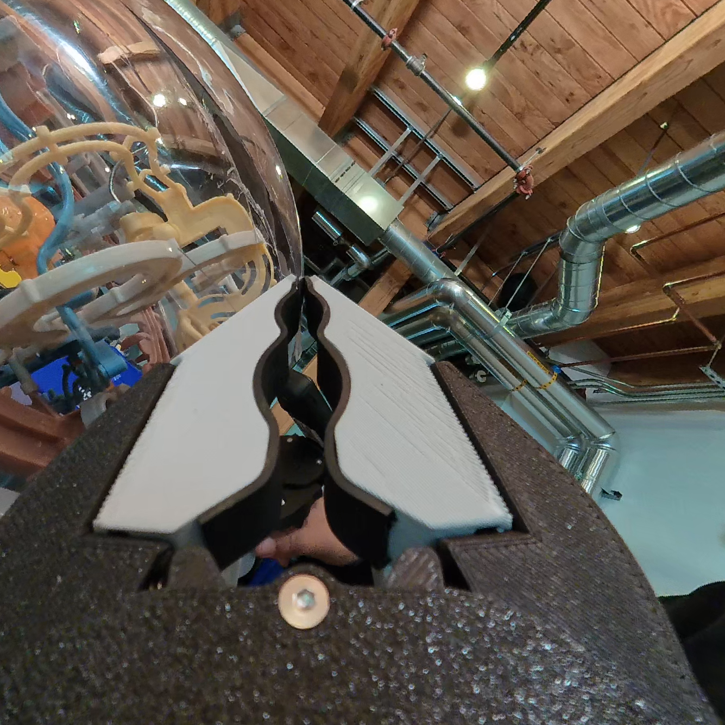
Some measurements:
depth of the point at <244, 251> 139 mm
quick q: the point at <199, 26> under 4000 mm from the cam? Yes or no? Yes
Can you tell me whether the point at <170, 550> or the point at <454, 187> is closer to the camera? The point at <170, 550>
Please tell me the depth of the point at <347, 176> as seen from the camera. 2950 mm
